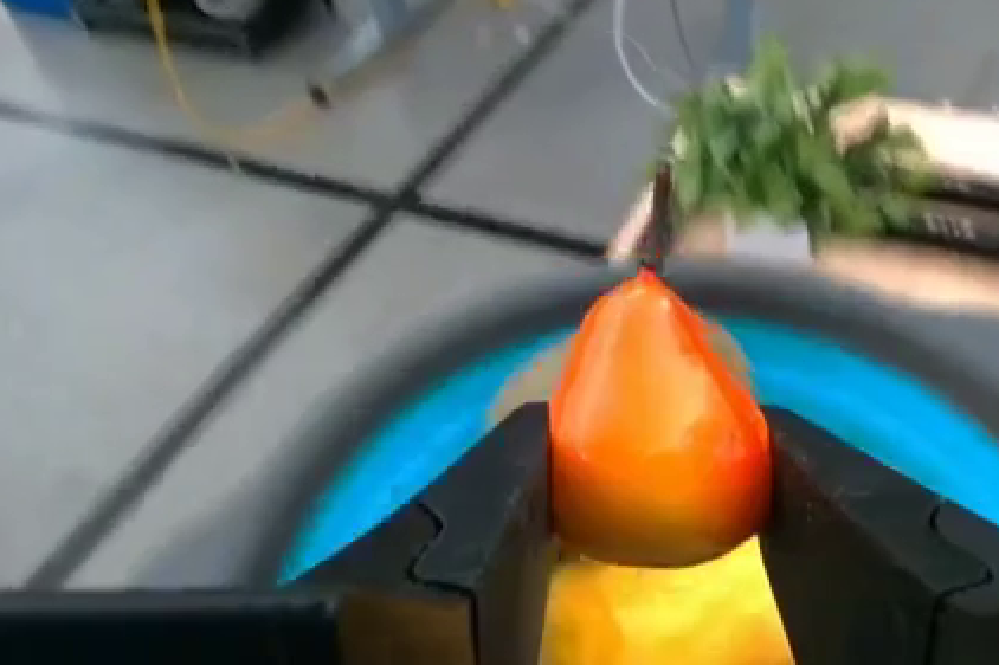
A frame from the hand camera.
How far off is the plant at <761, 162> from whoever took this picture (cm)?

roughly 44.6 cm

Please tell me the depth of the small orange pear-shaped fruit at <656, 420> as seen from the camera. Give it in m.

roughly 0.090 m

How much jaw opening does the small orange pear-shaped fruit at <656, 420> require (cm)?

roughly 2.6 cm

